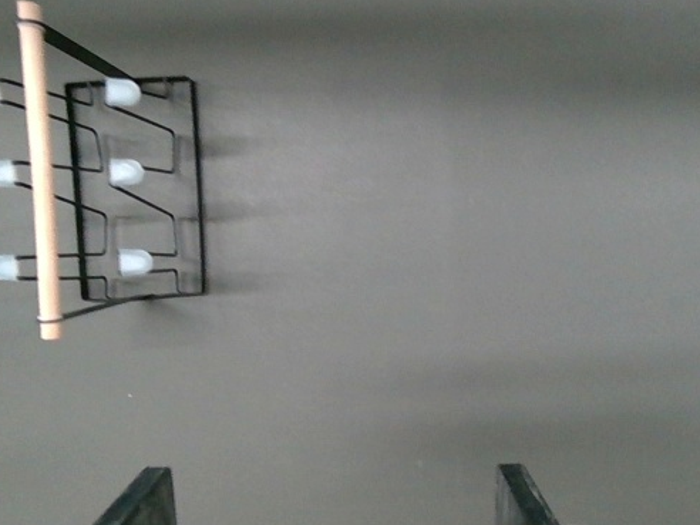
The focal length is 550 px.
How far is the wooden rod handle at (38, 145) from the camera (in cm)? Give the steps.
Physical size ≈ 25.2 cm
Edges: (28, 1), (53, 339)
Apparent size = sqrt((53 - 28)^2 + (339 - 1)^2) = 339 px
Depth = focal length * physical size / apparent size = 550 * 25.2 / 339 = 40.9 cm
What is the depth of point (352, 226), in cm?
58.6
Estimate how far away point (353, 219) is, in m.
0.585
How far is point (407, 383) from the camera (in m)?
0.601
